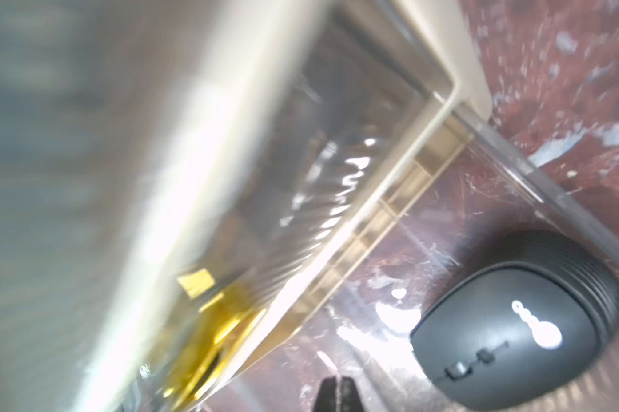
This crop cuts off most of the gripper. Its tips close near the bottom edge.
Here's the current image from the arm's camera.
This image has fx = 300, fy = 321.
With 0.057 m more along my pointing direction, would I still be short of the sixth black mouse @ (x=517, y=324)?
no
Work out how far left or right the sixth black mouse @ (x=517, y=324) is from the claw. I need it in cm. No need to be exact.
right by 8 cm
